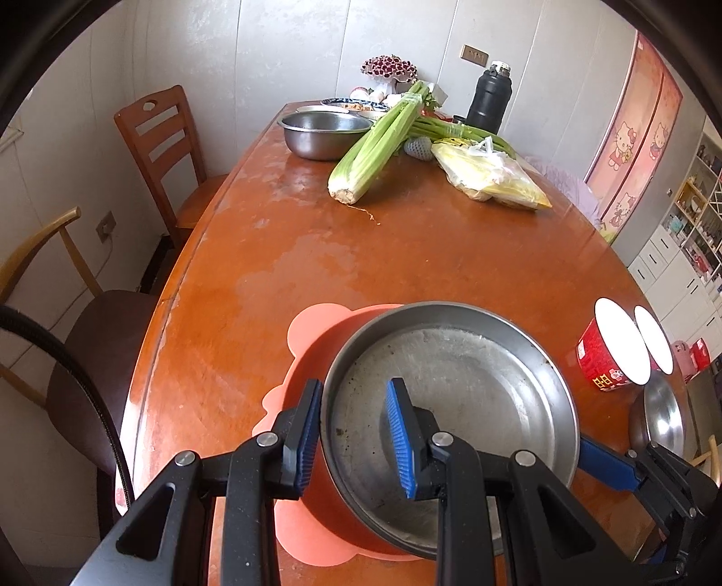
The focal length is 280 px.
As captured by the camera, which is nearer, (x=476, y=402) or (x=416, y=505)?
(x=416, y=505)

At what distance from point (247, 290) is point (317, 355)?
0.348 feet

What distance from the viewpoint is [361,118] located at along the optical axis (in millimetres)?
418

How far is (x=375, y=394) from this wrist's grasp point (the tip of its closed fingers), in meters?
0.011

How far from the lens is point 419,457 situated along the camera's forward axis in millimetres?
72

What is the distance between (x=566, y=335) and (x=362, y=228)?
26.5 cm

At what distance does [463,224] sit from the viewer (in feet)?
1.121

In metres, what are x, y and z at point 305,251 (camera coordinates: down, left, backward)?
(-0.063, 0.052, -0.265)

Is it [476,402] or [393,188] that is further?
[393,188]

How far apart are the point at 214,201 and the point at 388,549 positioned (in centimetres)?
39.8

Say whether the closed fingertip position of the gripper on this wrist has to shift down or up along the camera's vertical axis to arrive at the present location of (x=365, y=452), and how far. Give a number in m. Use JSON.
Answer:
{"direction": "down", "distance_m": 0.030}

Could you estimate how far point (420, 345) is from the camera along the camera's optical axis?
0.499 ft

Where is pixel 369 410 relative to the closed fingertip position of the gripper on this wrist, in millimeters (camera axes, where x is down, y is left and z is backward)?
(12, -6, 0)

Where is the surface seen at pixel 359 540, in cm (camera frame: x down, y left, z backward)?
(11.6, -0.1, -10.8)

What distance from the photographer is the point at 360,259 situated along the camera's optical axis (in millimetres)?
267

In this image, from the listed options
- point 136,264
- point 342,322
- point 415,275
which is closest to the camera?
point 342,322

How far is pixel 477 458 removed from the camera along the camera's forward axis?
0.067 metres

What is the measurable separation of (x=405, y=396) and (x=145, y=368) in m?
0.195

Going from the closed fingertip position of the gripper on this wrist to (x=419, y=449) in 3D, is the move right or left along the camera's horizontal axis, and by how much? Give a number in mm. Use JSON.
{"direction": "right", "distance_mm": 19}

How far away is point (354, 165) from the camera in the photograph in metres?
0.307

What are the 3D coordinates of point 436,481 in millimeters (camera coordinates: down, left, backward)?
(47, -22, -66)

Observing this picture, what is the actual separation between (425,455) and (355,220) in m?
0.280

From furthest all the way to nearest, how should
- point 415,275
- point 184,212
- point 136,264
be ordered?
point 136,264 → point 184,212 → point 415,275

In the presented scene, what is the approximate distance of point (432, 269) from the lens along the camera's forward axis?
274 millimetres

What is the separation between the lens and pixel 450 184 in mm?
422

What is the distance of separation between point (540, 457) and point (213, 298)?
0.868 ft

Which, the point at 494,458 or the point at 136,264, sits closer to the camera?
the point at 494,458
